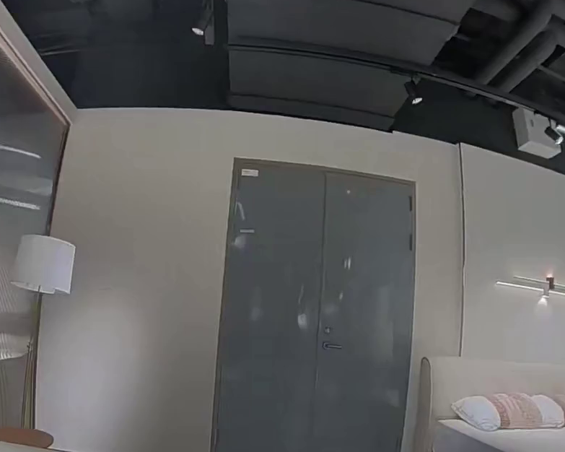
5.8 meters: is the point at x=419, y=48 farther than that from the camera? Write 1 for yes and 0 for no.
0
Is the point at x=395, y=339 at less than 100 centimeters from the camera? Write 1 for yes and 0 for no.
0
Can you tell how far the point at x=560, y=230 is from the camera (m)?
3.401 meters
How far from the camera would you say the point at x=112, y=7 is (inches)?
127.6 inches
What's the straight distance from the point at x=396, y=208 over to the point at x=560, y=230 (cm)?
173.0 centimeters
